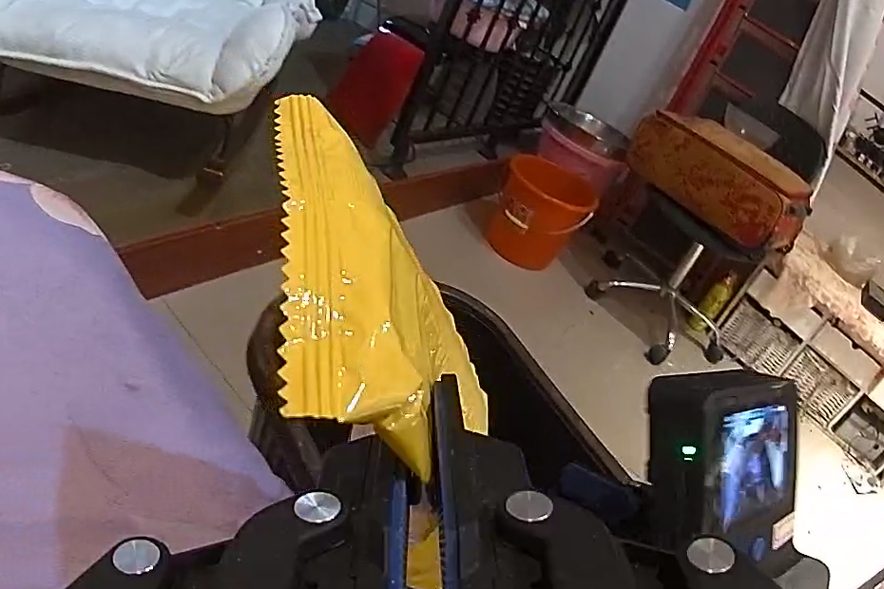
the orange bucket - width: 236 mm
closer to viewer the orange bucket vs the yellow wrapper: The yellow wrapper
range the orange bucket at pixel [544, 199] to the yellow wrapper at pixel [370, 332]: 1561 mm
